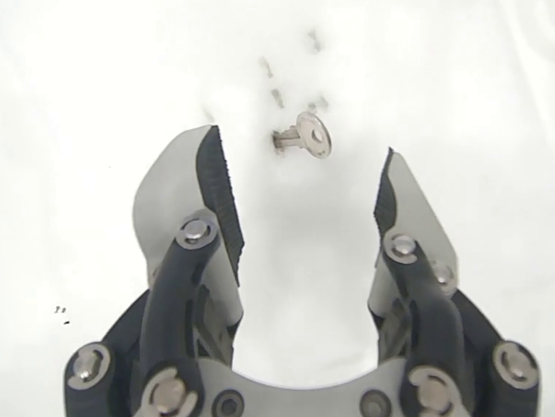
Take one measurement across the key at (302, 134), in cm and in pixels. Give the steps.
True span ≈ 1.7 cm
Edge pixels: (300, 148), (307, 111)
Apparent span = √((307 − 300)² + (148 − 111)²) = 38 px
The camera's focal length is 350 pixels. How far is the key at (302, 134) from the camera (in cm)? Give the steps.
Depth = focal length × true span ÷ apparent span = 350 × 1.7 ÷ 38 = 15.7 cm
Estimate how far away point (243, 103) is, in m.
0.158
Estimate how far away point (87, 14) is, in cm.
15.2
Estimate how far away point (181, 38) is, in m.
0.153
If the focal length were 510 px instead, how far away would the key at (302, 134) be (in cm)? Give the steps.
Depth = focal length × true span ÷ apparent span = 510 × 1.7 ÷ 38 = 22.8 cm
